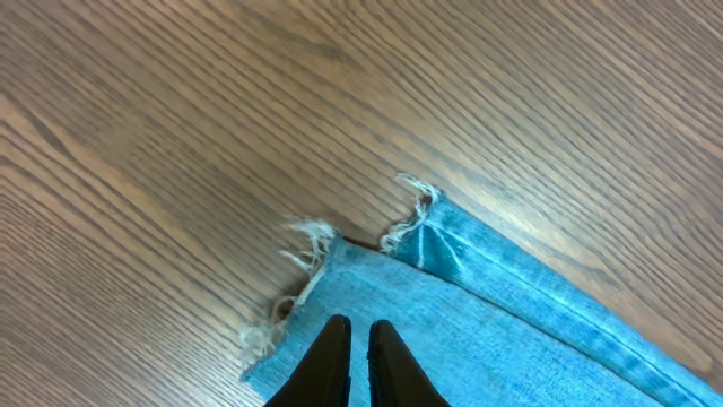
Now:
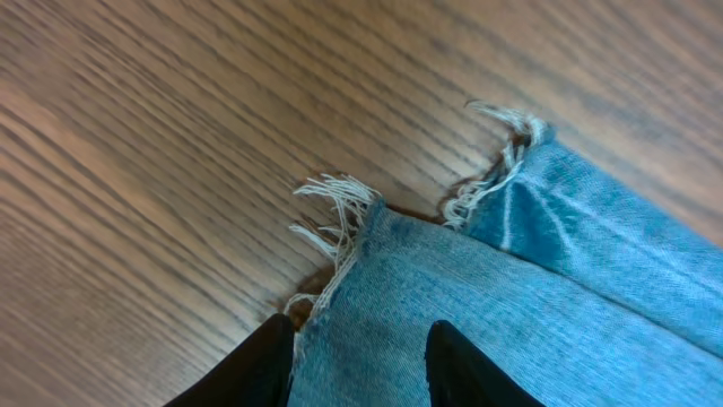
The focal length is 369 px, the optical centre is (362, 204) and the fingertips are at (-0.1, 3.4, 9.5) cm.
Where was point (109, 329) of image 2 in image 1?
[144, 323]
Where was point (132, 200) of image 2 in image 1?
[171, 232]
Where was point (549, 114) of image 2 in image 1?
[446, 182]
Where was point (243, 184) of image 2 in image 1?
[249, 223]
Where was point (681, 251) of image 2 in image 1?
[525, 269]
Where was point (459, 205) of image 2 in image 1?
[390, 238]
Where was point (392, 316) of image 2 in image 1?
[346, 311]
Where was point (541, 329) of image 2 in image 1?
[442, 319]
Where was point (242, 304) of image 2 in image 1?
[244, 304]
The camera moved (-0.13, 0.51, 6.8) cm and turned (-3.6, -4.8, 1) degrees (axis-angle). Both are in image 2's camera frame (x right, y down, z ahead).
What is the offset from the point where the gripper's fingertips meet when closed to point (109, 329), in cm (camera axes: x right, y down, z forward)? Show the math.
Same point in image 1: (144, 323)
Lens distortion: small
With the camera's turn undone = (144, 323) rotated by (3.6, 4.8, -1) degrees = (189, 297)
Shift in x = 189 − 109 = 80 px
Pixels from centre = 189 − 362 = -173 px
Depth = (focal length × move right − pixels from centre × move ahead) ÷ shift = (369 × (-0.13) − (-173) × 6.8) ÷ 80 = (-47.97 − (-1176.4)) ÷ 80 = 1128.43 ÷ 80 = 14.1 cm
Right of the camera ≈ -9.8 cm
Down from the camera ≈ 4.9 cm
From the fingertips = (right, down, depth) − fingertips = (-9.8, 4.9, 14.1) − (-0.1, 3.4, 9.5) = (-9.7, 1.5, 4.6) cm
Between the fingers? no
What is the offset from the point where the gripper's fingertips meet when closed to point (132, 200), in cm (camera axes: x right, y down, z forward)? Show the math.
Same point in image 1: (171, 232)
Lens distortion: small
With the camera's turn undone = (171, 232) rotated by (3.6, 4.8, -1) degrees = (209, 211)
Shift in x = 209 − 132 = 77 px
Pixels from centre = 209 − 362 = -153 px
Depth = (focal length × move right − pixels from centre × move ahead) ÷ shift = (369 × (-0.13) − (-153) × 6.8) ÷ 77 = (-47.97 − (-1040.4)) ÷ 77 = 992.43 ÷ 77 = 12.9 cm
Right of the camera = (x − centre x) × depth ÷ focal length = (132 − 362) × 12.9 ÷ 369 = -8.0 cm
Down from the camera = (y − centre y) × depth ÷ focal length = (200 − 204) × 12.9 ÷ 369 = -0.1 cm
From the fingertips = (right, down, depth) − fingertips = (-8.0, -0.1, 12.9) − (-0.1, 3.4, 9.5) = (-7.9, -3.5, 3.4) cm
Between the fingers? no
